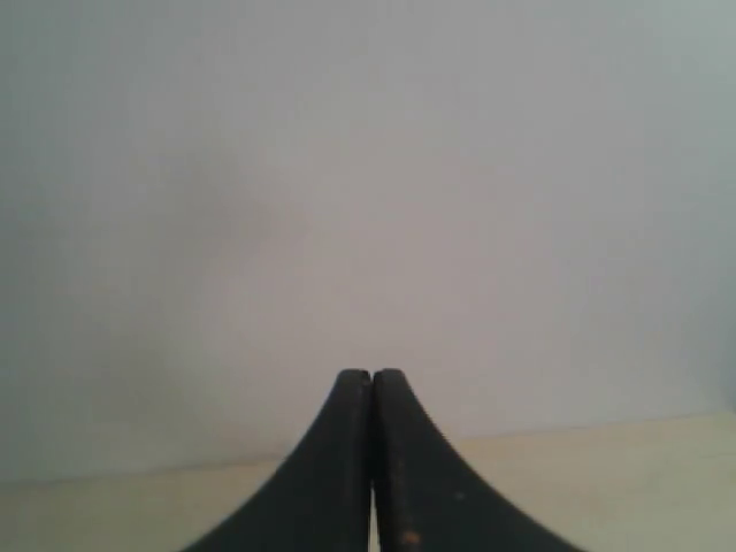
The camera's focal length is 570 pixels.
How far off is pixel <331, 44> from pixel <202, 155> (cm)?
Close to 17.2 centimetres.
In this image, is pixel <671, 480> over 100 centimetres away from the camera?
Nope.
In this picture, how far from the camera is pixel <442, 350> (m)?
The camera is 0.684 metres from pixel <442, 350>.
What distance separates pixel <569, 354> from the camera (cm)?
Roughly 68.2 centimetres.
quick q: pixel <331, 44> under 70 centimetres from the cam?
Yep.
